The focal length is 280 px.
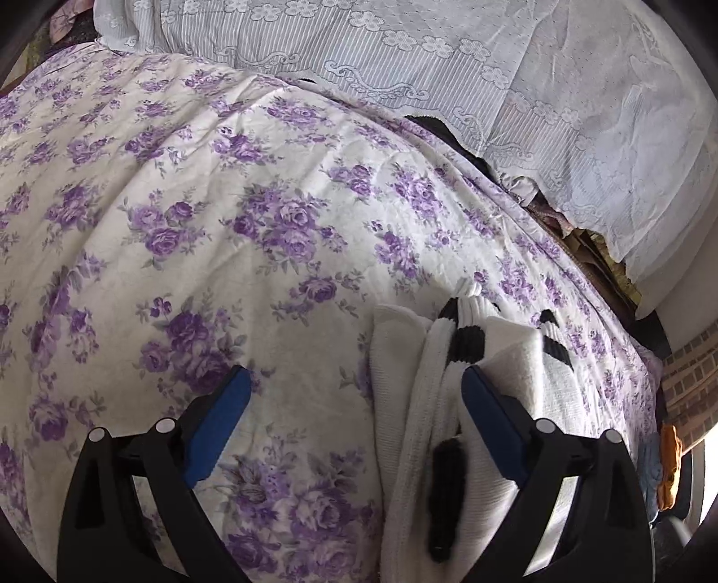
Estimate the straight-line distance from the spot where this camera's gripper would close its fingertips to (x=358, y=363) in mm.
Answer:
12

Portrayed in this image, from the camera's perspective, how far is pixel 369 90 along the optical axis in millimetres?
373

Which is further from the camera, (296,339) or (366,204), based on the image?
(366,204)

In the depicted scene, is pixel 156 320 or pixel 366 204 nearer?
pixel 156 320

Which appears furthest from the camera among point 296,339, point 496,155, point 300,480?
point 496,155

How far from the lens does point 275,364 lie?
12.0 cm

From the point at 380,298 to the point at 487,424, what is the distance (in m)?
0.11

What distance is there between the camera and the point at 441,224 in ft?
0.89

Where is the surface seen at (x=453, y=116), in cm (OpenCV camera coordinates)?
(17.2, -31.4, 39.0)

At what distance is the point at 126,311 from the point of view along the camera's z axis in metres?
0.10

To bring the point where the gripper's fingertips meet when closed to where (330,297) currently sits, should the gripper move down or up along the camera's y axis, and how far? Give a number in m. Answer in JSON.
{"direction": "up", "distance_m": 0.034}

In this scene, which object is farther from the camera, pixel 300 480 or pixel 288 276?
pixel 288 276

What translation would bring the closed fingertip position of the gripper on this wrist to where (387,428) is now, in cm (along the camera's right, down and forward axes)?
(1.6, 3.2, -0.4)

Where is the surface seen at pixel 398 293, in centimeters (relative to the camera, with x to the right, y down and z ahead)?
(3.0, -0.1, 19.4)

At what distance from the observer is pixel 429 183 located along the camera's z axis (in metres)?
0.29

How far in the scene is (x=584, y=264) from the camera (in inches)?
19.88

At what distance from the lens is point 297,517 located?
0.08 meters

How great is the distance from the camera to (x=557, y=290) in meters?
0.32

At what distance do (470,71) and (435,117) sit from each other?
114 millimetres

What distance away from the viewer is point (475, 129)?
400 millimetres

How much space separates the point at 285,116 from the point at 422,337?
0.831ft

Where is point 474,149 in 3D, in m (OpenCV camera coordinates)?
(0.219, -0.268, 0.425)

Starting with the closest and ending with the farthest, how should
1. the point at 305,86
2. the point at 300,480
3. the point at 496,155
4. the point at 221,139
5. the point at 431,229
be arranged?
the point at 300,480 < the point at 221,139 < the point at 431,229 < the point at 305,86 < the point at 496,155

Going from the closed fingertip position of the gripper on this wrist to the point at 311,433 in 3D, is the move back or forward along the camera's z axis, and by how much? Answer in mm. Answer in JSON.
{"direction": "back", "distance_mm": 21}

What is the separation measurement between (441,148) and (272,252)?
0.32m

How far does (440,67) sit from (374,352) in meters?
0.47
